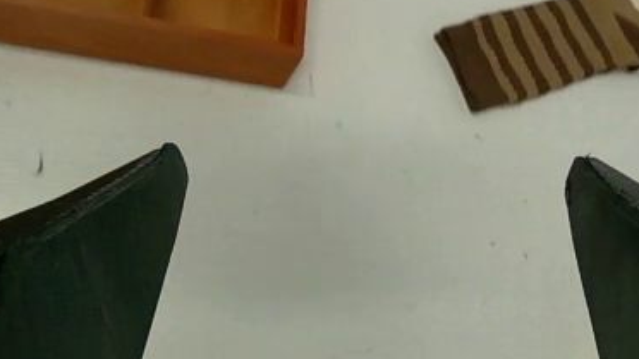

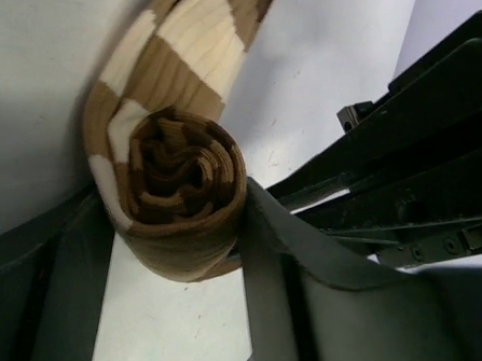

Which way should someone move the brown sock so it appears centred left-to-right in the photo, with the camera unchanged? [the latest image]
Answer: Right
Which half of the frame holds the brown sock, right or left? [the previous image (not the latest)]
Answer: Right
